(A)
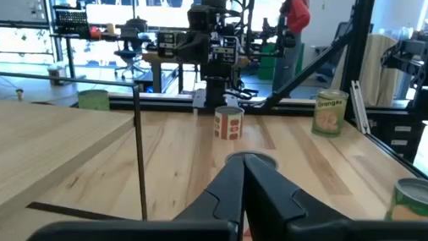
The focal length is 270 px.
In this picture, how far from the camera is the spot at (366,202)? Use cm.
40.0
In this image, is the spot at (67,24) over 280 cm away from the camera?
yes
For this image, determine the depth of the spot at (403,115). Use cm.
74.8
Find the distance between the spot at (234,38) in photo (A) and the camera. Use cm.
55.9
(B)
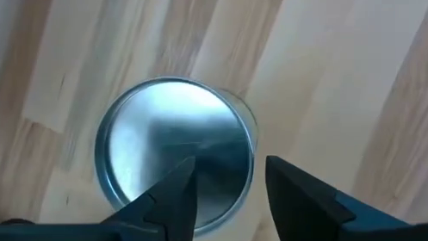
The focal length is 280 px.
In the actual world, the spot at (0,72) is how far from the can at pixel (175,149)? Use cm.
20.5
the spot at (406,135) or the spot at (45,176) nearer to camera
spot at (406,135)
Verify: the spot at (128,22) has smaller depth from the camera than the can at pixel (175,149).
no
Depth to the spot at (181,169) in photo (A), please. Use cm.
47.3
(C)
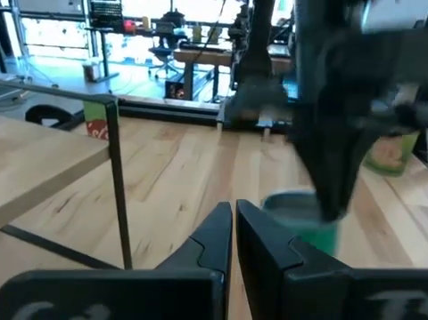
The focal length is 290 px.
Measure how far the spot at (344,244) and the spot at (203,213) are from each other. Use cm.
17.7
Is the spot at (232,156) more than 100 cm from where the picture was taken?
no
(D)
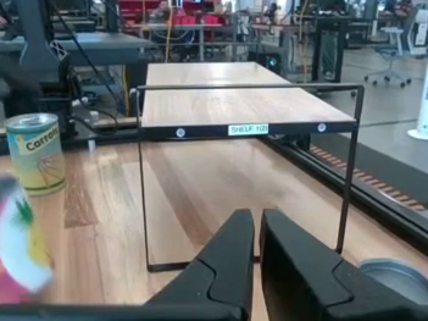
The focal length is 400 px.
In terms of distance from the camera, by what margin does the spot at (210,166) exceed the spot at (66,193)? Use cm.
9.4
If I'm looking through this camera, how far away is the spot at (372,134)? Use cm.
325.7
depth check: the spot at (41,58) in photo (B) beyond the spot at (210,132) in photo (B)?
yes
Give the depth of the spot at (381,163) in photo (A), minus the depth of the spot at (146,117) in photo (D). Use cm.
14.9
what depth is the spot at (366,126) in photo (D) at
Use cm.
346.6
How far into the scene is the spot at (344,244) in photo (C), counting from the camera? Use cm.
35.0
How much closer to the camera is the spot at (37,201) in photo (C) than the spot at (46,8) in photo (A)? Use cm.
354.0
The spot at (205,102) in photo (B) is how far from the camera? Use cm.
11.8
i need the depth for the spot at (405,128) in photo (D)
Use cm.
339.6
